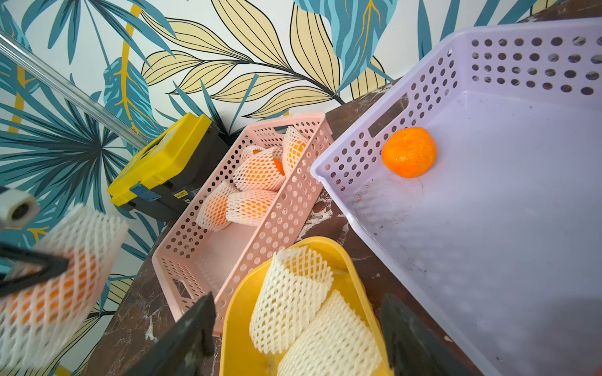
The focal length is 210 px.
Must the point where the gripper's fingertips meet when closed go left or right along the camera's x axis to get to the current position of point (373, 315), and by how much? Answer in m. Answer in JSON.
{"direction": "right", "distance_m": 0.060}

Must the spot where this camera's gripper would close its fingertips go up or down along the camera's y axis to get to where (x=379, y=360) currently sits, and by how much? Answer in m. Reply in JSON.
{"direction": "down", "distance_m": 0.085}

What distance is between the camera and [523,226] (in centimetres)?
19.2

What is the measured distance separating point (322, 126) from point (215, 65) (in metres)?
0.341

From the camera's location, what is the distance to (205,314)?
87mm

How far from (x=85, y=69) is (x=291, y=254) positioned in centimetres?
76.5

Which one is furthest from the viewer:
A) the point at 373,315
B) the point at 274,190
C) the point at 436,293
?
the point at 274,190

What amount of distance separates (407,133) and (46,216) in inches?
33.06

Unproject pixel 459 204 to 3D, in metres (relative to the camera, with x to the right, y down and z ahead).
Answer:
(0.180, 0.019, 0.232)

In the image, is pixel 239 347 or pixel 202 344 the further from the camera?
pixel 239 347

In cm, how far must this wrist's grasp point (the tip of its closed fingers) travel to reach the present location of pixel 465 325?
17.5

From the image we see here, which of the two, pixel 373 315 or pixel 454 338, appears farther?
pixel 373 315

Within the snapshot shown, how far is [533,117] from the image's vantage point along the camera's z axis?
0.778ft

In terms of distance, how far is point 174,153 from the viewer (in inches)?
17.81

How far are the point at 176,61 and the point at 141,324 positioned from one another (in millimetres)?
570

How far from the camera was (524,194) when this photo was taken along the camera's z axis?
0.670 feet

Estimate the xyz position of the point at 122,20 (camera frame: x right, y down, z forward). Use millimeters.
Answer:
(-385, -343, 469)

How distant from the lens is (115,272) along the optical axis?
0.632m

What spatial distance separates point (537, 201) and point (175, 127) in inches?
24.78

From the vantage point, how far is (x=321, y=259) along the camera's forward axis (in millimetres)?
230

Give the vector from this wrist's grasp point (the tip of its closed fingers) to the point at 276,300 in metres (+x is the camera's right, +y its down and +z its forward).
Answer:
(-0.020, 0.059, 0.120)

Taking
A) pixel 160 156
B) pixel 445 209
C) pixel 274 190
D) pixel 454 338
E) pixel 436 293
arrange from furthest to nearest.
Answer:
pixel 160 156
pixel 274 190
pixel 445 209
pixel 436 293
pixel 454 338

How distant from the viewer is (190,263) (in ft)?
1.499

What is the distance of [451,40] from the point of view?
268mm

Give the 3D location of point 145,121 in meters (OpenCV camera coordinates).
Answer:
(-0.486, -0.193, 0.684)

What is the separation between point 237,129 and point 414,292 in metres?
0.599

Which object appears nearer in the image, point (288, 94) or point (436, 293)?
point (436, 293)
